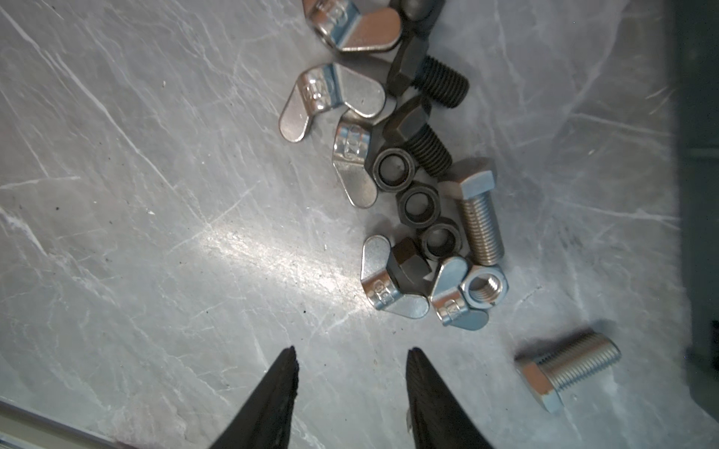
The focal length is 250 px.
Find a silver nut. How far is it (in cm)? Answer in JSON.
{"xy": [485, 287], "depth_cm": 13.8}
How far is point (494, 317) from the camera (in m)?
0.15
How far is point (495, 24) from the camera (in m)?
0.11
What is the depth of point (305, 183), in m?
0.14
